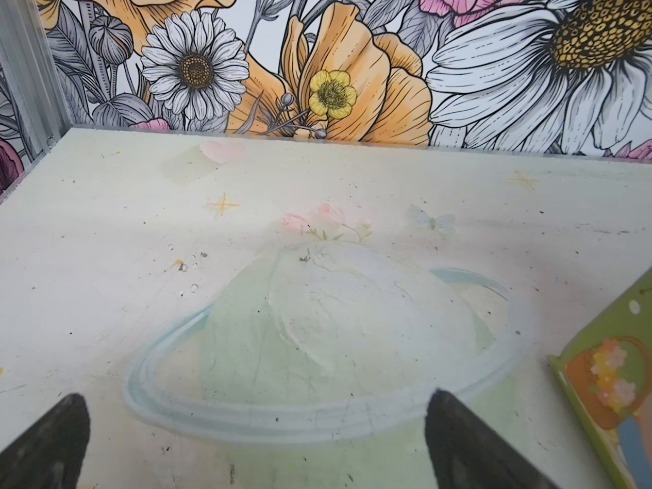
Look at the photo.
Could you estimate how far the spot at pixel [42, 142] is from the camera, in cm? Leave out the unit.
37.4
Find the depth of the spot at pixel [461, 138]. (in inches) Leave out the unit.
19.3
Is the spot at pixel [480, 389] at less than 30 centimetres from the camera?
Yes.
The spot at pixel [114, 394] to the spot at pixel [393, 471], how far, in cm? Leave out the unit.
15.5
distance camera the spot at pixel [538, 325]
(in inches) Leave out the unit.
11.2
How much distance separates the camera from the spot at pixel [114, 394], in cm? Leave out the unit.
18.5
